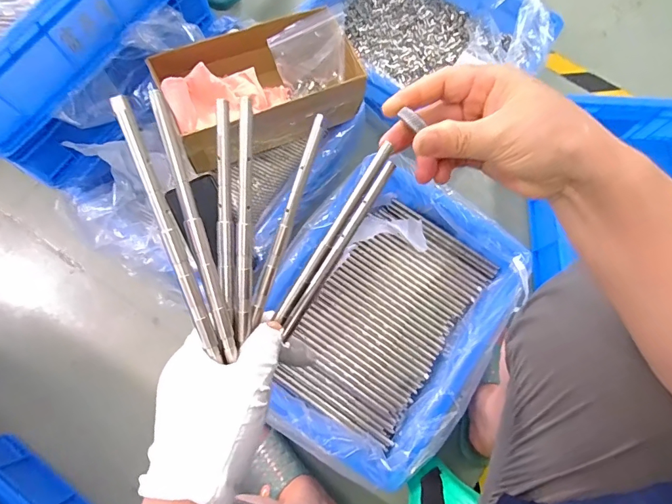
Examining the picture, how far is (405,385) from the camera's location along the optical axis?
64.0cm

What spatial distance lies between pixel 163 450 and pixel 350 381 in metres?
0.436

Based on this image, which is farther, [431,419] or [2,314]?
[2,314]

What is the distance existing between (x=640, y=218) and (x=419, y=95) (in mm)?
147

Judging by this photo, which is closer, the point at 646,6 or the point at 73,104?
the point at 73,104

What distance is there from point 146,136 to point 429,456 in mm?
638

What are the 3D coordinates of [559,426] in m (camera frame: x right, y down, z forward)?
(0.188, 0.147, 0.341)

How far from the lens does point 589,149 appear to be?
22.2cm

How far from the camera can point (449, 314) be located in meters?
0.669

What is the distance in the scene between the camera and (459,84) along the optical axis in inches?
9.72

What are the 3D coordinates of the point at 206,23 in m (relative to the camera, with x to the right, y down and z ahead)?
(-0.225, -0.396, 0.700)

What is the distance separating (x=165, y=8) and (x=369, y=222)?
0.449 meters

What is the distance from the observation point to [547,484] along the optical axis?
34.7 cm

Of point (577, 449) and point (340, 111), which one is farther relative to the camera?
point (340, 111)

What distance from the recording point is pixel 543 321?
1.200 ft

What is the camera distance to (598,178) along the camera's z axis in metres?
0.229

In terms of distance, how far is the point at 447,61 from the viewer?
0.792 meters

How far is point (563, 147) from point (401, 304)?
1.533 feet

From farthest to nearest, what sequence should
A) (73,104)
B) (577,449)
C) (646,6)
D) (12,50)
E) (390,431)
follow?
(646,6) → (390,431) → (73,104) → (12,50) → (577,449)

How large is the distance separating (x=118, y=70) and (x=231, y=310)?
0.523 metres

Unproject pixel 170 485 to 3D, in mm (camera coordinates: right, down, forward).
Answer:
(-87, 123, 212)

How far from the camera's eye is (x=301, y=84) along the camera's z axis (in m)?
0.632

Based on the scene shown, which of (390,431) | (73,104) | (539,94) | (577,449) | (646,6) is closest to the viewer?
(539,94)
